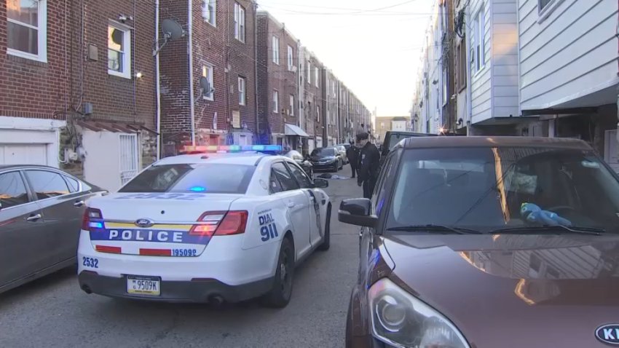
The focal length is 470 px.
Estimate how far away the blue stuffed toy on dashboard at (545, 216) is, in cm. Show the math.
Edge pixels: (519, 213), (570, 221)
Real span ≈ 31.9 cm
Span in pixels = √((570 − 519)² + (221 − 213)²) = 52 px
Depth = focal length × real span ÷ span in pixels = 470 × 31.9 ÷ 52 = 288.3 cm
